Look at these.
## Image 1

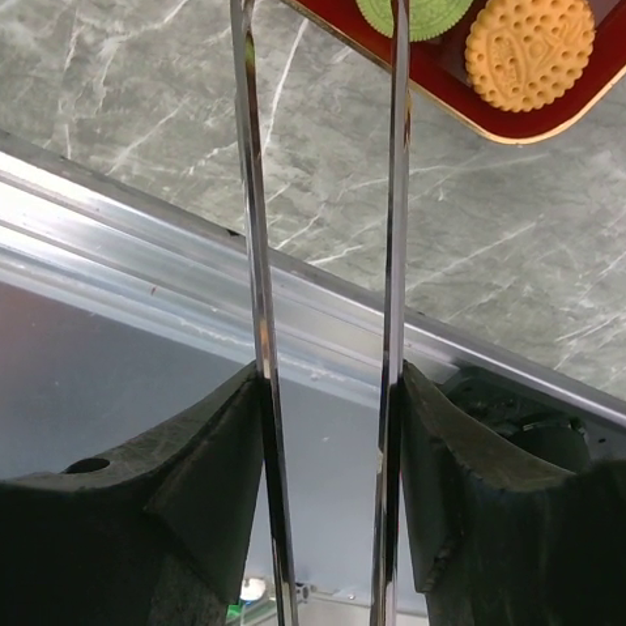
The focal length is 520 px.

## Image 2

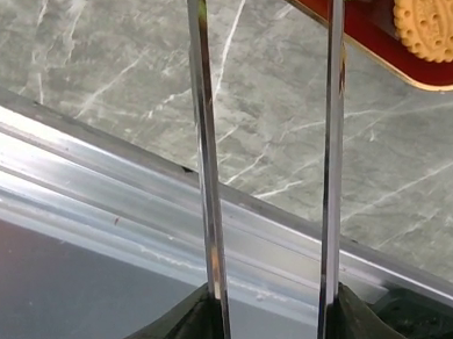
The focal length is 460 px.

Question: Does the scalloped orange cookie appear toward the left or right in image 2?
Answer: right

